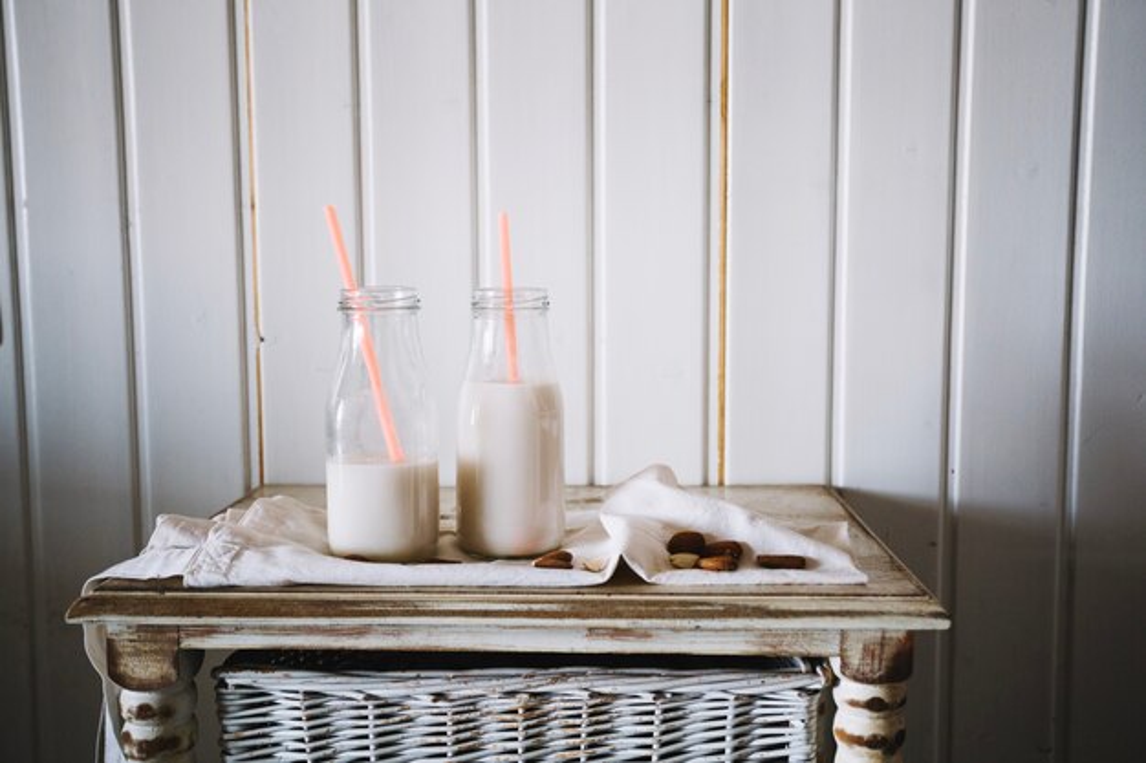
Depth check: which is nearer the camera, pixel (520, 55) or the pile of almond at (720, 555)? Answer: pile of almond at (720, 555)
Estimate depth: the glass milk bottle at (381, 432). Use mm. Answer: 835
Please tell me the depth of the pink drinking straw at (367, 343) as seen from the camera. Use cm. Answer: 82.6
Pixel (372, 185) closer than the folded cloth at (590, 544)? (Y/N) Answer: N
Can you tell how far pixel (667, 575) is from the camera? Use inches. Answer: 31.9
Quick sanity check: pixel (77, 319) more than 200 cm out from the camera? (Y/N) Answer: N
